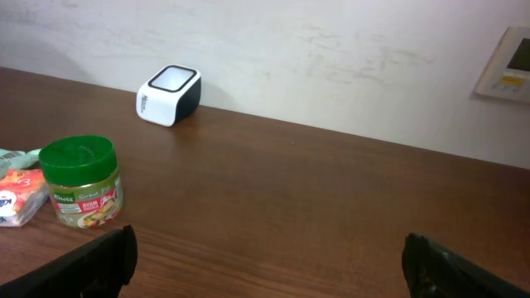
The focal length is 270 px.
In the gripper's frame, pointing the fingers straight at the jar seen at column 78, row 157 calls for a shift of 0.19 m left and 0.05 m down.
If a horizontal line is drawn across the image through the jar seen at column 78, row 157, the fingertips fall below it.
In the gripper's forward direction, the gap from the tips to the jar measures 0.17 m.
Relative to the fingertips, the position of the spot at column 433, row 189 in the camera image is higher.
